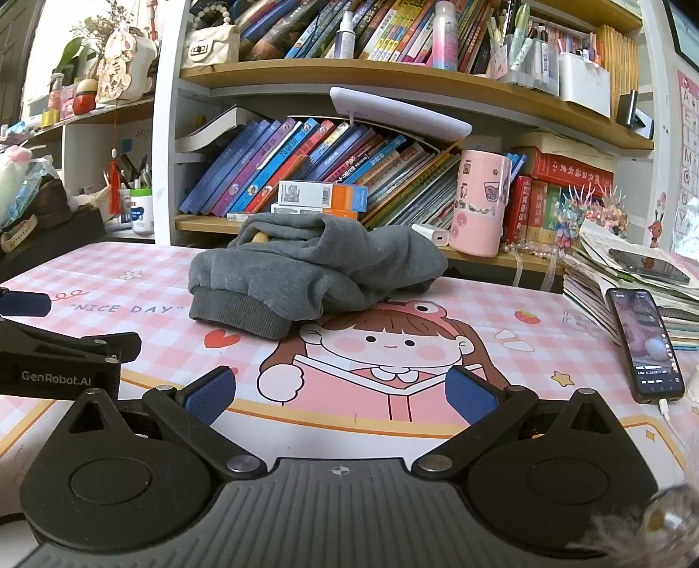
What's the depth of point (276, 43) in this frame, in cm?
47
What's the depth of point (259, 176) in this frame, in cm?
57
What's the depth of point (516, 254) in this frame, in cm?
51
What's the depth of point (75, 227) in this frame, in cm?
51
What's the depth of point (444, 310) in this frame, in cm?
38
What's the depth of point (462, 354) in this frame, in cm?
29
